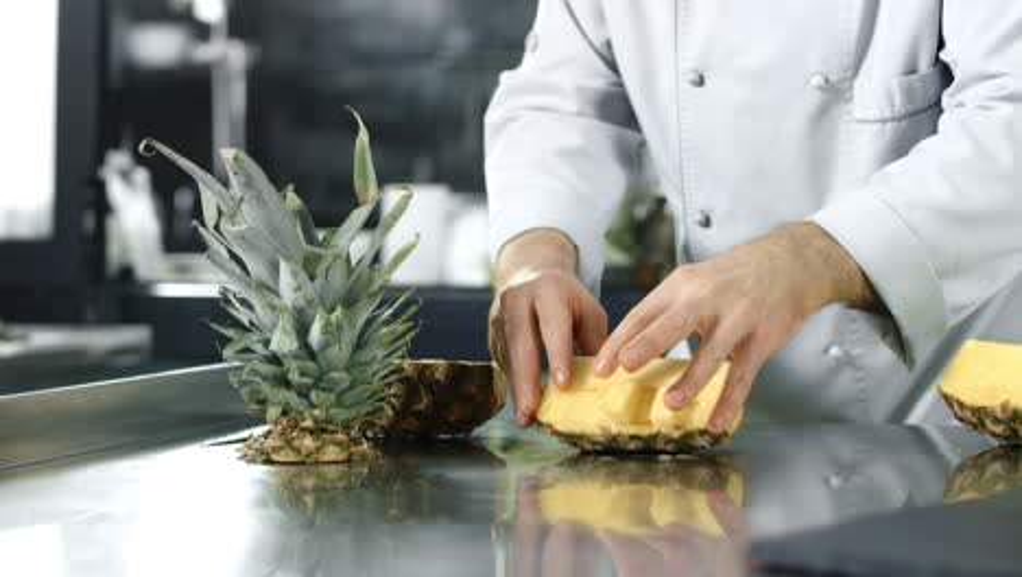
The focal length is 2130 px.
How long would the cut pineapple half @ (632, 409) be if I held it up to a ruler in metres? around 0.13 m
I need the width of the pineapple @ (324, 320). (Unit: metres) Something like 0.15 m.
Not the pixel distance, the real one: how far is the cuff of sleeve @ (892, 267) from the cut pineapple half @ (632, 409) in metres? ~0.23 m
What is the maximum extent of the pineapple @ (324, 320) in metres? It's about 0.25 m long.
